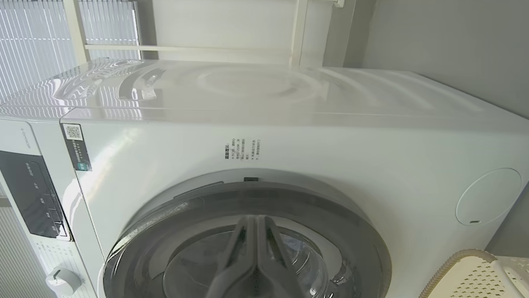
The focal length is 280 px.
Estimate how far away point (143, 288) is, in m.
0.461
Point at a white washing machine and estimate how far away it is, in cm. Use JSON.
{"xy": [144, 150], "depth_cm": 35.9}
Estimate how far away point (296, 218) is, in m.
0.370
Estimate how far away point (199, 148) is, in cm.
36.0
